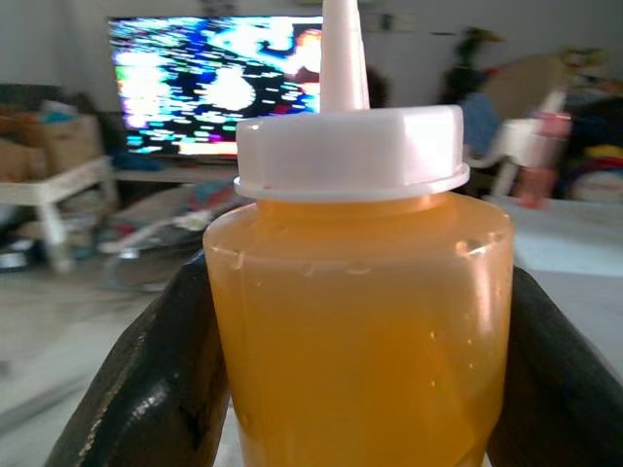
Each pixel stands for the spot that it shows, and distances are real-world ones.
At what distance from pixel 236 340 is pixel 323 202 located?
26 mm

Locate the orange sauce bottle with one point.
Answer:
[359,321]

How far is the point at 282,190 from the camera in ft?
0.20

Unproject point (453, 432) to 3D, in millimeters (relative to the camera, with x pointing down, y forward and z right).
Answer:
(32, 62, 22)

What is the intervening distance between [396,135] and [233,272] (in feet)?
0.10

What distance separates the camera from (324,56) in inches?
2.68

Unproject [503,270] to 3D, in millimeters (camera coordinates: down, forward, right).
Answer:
(7, 61, 30)

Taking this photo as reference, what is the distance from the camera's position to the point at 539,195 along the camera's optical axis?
3.263ft

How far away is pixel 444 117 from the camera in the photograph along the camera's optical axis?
0.200 feet

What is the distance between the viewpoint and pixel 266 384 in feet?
0.20

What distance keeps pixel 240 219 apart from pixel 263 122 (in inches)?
0.66

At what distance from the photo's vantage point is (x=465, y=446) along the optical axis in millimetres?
63

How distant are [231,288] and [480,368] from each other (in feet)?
0.13

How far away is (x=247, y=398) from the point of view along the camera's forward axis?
0.213 feet

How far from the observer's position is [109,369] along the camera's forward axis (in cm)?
5.8
